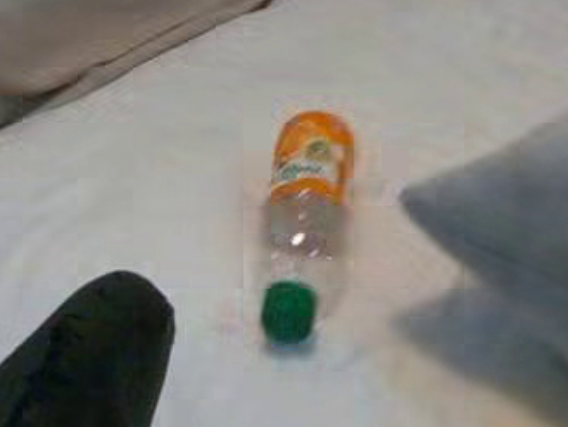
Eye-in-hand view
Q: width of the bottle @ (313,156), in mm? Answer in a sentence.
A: In reality, the bottle @ (313,156) is 49 mm wide.
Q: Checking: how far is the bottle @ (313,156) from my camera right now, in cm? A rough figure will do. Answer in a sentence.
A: The distance from the camera to the bottle @ (313,156) is 45 cm.
